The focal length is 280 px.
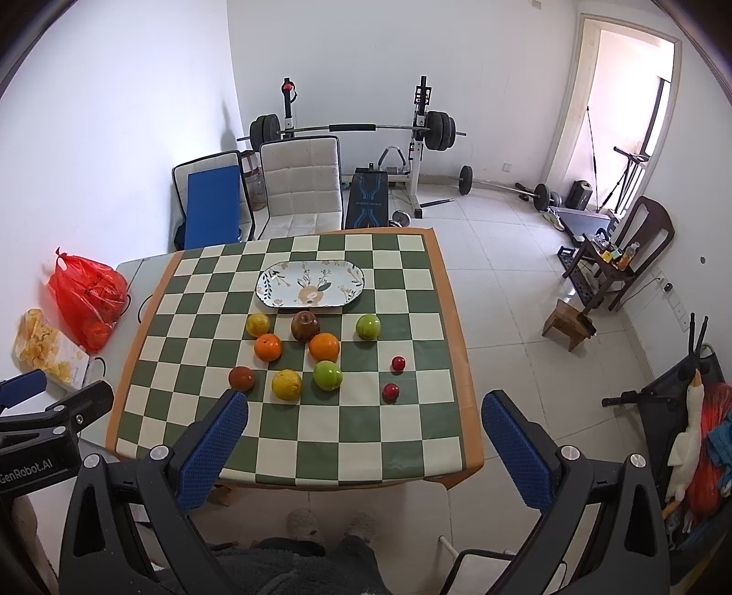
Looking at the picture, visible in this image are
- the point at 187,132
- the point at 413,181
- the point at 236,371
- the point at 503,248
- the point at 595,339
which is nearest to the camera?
the point at 236,371

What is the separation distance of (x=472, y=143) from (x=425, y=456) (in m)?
2.674

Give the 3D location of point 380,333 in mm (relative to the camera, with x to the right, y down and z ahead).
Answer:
(39, 52, 647)

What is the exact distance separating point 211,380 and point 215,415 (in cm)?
56.3

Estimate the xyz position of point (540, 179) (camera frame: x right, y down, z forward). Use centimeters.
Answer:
(194.4, -144.4, 242.0)

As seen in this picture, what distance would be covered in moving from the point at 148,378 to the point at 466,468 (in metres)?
0.767

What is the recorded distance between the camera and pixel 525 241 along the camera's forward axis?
6.735 ft

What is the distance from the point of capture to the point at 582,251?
5.285 feet

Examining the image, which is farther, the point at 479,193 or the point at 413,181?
the point at 479,193

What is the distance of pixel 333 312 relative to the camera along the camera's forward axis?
682mm

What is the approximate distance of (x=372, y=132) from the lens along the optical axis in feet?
6.816

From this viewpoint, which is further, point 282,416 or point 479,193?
point 479,193

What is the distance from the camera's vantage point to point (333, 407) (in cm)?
54.1

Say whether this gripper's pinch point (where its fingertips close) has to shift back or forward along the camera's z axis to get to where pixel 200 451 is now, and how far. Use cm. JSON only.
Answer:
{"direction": "back", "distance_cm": 5.2}

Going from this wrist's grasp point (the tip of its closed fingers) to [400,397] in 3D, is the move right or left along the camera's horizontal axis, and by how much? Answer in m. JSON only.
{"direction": "right", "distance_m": 0.075}

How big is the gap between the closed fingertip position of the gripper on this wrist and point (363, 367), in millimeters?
473

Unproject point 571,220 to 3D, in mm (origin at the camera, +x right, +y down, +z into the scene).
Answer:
(2109, -913, 2190)

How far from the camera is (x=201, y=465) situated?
76 mm

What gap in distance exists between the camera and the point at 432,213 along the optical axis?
2209mm

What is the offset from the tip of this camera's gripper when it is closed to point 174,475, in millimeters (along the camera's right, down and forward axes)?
(-62, 16, -66)

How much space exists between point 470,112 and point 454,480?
2661mm

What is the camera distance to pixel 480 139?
2.134 meters

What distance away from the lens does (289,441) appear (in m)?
0.496

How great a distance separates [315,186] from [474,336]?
1.175 meters

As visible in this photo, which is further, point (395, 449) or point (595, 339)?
point (595, 339)

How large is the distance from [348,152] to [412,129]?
2.166 feet

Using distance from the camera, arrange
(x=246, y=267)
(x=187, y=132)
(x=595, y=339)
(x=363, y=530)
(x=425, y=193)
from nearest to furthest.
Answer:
(x=246, y=267) → (x=363, y=530) → (x=187, y=132) → (x=595, y=339) → (x=425, y=193)
